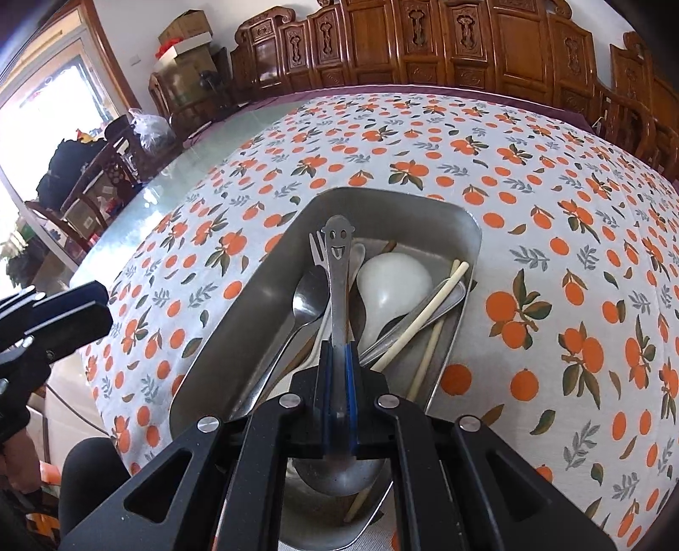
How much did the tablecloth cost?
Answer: The photo can't tell me its price.
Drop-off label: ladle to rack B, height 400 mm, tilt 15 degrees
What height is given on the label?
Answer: 400 mm
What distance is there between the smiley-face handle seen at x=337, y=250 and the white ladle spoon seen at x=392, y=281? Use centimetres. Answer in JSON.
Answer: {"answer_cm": 4.2}
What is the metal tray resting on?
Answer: The patterned tablecloth
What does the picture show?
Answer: A black gripper holds a metal utensil over a metal tray of spoons, chopsticks and other utensils on a table with an orange-patterned cloth.
